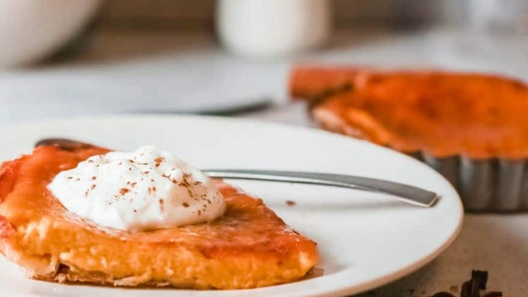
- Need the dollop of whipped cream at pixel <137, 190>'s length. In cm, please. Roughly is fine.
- 6 cm
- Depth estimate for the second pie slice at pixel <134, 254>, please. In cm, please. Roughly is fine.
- 46 cm
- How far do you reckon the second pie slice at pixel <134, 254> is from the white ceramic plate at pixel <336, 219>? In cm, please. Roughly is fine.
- 9 cm
